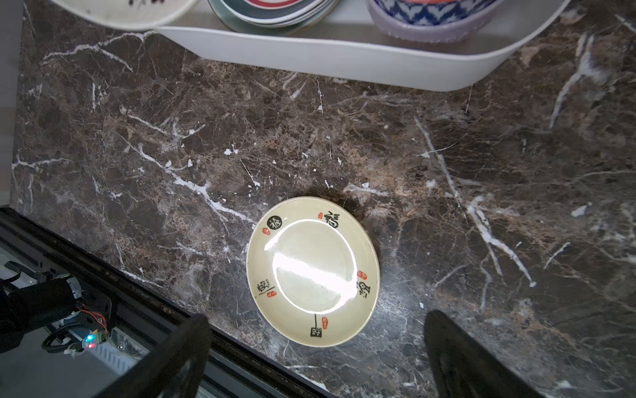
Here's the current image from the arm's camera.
What forward advance puts the fingertips level with the lavender bowl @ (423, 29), in inches? Number only.
Answer: 5
For the lavender bowl, what's the left/right correction for the gripper, in inches? Number only. Count right as positive.
Answer: 3
Homework: in the wrist camera image, how far above or below the gripper axis is the lavender bowl, in inches? Number only. Positive means down.
Answer: -5
From fingertips to the small cream plate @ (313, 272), what's the distance, in inches? Number only.
Answer: 6
